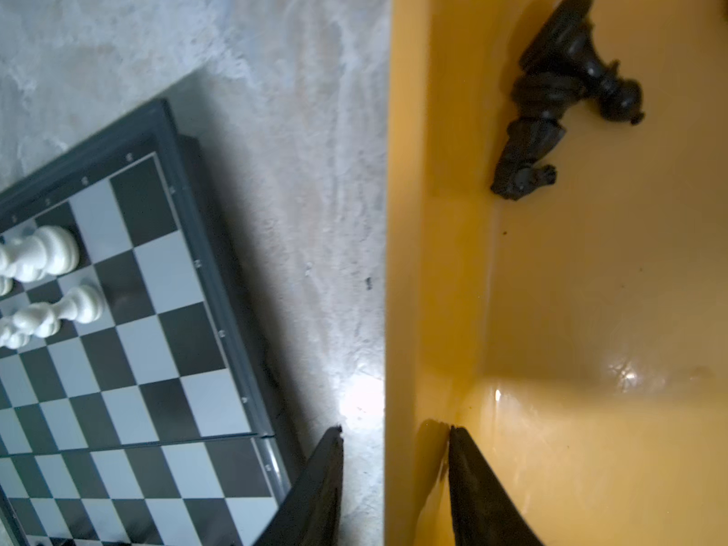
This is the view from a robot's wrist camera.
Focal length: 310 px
Query: Find how much deeper the spot at pixel (208, 22) is than the spot at pixel (689, 110) in this image.
Result: ~5.0 cm.
Query: Which is nearer to the camera, would you say: the spot at pixel (601, 37) or the spot at pixel (160, 217)?
Result: The spot at pixel (601, 37).
Query: Under 20 cm from the camera, the spot at pixel (516, 501)? (yes/no)
Result: Yes.
